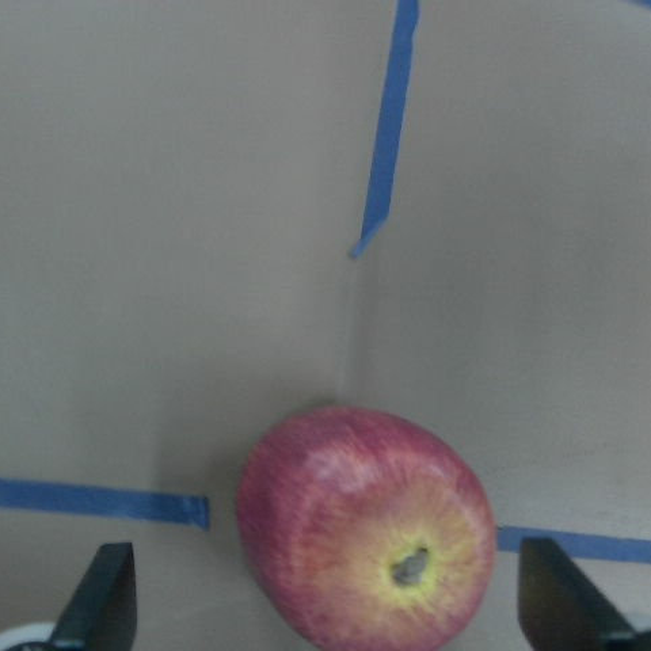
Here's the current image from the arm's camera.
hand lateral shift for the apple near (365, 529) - 1.3 cm right.
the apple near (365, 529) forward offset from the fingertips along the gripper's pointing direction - 1.1 cm.
